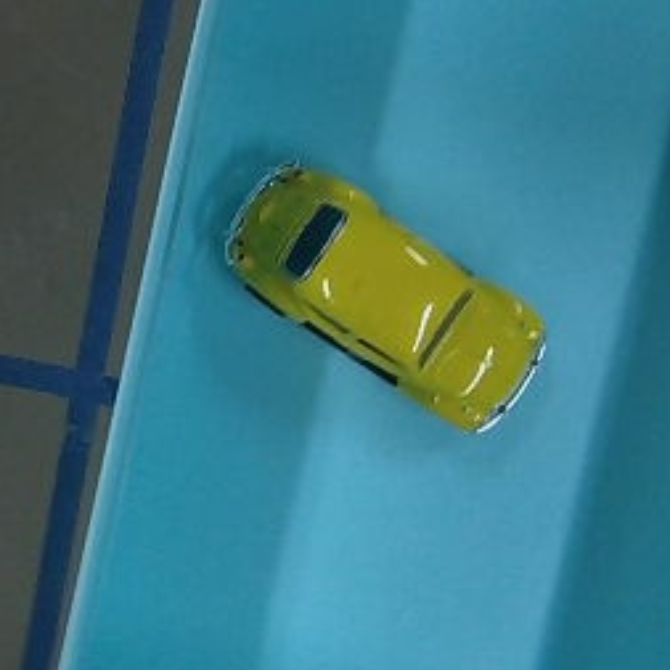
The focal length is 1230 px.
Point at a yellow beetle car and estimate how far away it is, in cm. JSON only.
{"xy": [454, 337], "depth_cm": 38.4}
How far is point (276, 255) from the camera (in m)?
0.386
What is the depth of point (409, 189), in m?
0.415
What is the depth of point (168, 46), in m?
0.407
